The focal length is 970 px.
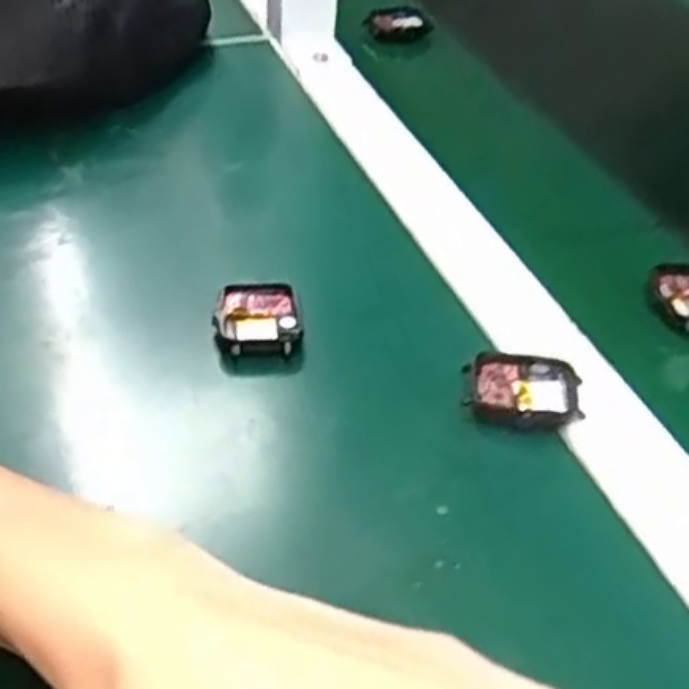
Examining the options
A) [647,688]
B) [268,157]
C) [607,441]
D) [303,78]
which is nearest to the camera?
[647,688]

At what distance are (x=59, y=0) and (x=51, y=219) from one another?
13.7 centimetres

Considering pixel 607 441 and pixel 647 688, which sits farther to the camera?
pixel 607 441

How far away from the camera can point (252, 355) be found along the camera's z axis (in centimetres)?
42.1

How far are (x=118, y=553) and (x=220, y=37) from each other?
0.50 metres

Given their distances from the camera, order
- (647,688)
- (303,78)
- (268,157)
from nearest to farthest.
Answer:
(647,688) < (268,157) < (303,78)

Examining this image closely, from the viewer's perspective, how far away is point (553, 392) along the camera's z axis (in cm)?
40.4

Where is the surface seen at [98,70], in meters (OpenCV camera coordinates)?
(-0.146, -0.161, 0.579)

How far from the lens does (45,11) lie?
548mm

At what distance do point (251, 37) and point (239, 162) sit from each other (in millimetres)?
182

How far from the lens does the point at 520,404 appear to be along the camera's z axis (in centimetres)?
39.8

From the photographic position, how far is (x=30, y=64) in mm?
537

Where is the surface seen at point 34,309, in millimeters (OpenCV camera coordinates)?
(-148, -17, 456)

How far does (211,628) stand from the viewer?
0.24 m

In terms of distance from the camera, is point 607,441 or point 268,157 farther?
point 268,157

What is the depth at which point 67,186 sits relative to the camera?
53.0cm

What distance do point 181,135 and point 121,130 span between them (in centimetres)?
4.3

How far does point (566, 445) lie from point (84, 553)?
8.01 inches

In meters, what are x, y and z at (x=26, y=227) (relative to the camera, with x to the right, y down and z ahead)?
(-0.167, -0.061, 0.503)

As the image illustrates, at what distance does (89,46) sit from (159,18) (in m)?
0.08

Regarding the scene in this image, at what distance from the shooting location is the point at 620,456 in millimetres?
380

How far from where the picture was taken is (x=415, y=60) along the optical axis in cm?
73.4
